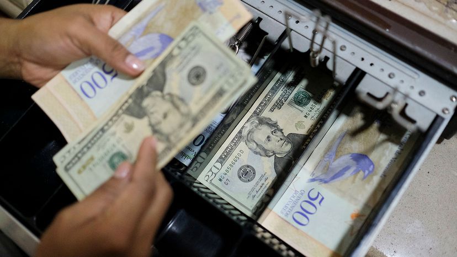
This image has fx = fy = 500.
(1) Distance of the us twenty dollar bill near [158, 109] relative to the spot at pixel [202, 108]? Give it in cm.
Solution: approx. 3.7 centimetres
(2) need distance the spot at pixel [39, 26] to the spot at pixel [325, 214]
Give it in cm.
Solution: approx. 28.7 centimetres
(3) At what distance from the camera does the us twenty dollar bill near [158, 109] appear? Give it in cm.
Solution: approx. 37.3 centimetres
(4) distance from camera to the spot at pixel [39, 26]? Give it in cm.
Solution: approx. 40.4 centimetres
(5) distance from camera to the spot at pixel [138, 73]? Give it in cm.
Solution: approx. 38.3 centimetres
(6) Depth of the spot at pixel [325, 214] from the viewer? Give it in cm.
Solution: approx. 43.2 centimetres
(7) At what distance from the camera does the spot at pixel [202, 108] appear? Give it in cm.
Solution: approx. 35.9 centimetres
